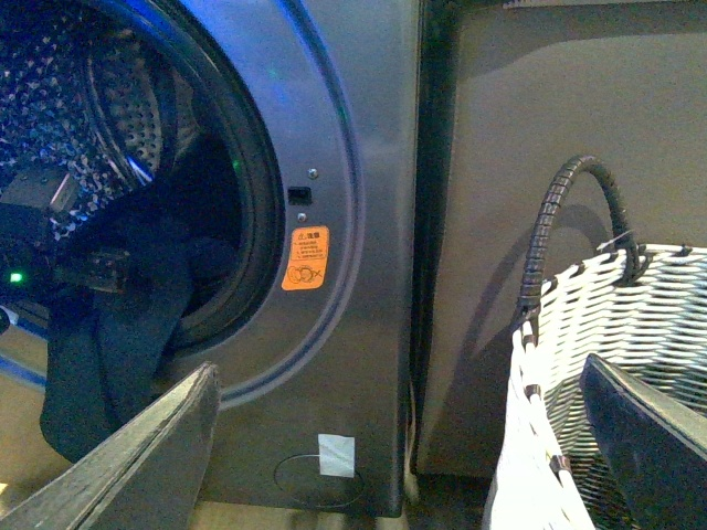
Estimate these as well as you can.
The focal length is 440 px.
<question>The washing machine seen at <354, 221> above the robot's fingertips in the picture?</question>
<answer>yes</answer>
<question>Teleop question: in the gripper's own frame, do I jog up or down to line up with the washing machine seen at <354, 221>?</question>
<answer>down</answer>
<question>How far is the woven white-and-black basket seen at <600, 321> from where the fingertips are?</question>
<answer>32.3 cm</answer>
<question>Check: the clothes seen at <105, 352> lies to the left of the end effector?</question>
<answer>yes</answer>
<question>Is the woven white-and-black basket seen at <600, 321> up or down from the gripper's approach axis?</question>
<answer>down</answer>
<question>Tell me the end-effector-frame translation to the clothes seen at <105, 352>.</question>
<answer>26.1 cm left; 22.5 cm down; 26.5 cm forward</answer>
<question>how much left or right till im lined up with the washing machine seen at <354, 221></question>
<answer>0.9 cm left</answer>
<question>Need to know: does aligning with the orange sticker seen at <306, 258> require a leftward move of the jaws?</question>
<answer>yes</answer>
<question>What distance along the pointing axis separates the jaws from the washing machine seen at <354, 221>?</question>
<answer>24.7 cm</answer>
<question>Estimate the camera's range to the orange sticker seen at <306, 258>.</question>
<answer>37.2 cm</answer>
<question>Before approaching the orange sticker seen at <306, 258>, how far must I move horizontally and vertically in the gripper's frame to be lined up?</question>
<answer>4.9 cm left; 10.8 cm down</answer>
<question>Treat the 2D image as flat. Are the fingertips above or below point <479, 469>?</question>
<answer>above</answer>
